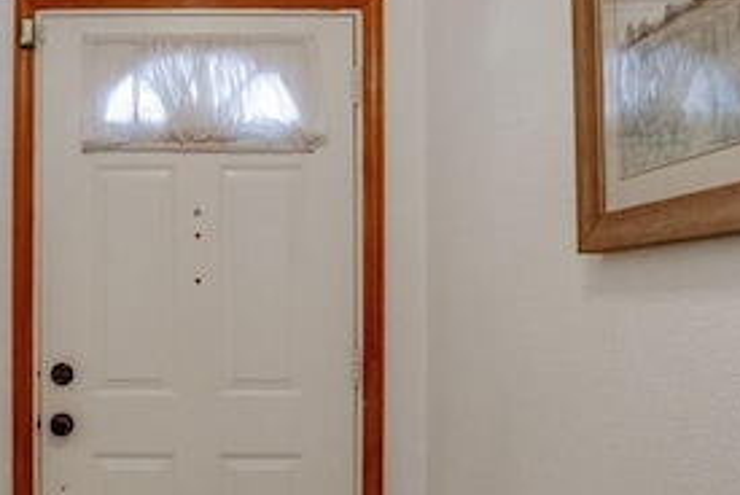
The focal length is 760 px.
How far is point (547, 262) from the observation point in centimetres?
154

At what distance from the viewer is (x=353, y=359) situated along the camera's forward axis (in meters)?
2.21

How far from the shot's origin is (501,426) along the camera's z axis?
67.6 inches

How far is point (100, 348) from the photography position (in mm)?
2052

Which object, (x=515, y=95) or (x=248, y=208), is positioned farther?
(x=248, y=208)

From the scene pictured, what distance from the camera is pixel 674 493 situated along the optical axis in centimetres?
113

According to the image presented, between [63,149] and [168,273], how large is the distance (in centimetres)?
47

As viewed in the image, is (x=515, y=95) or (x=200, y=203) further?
(x=200, y=203)

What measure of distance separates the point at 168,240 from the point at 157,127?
12.7 inches

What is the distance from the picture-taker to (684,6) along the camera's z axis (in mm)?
1122

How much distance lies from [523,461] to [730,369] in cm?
65

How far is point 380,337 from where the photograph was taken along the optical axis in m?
2.22

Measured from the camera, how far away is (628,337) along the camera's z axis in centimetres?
125

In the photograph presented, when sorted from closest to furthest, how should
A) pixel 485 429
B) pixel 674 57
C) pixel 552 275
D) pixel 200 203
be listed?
pixel 674 57 → pixel 552 275 → pixel 485 429 → pixel 200 203

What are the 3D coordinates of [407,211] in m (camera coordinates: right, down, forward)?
(0.08, -0.10, 2.29)

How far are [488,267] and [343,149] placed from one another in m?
0.63

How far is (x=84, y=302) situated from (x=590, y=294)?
4.42 feet

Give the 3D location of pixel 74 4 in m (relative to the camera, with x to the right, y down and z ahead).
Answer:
(-0.85, -0.70, 2.08)

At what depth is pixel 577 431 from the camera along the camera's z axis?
1394 millimetres

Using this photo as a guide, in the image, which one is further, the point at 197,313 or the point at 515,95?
the point at 197,313

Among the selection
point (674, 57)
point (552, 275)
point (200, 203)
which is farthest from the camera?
point (200, 203)

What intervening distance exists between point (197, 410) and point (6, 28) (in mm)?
1234

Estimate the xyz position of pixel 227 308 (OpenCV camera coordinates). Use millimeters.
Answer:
(-418, 176, 2138)
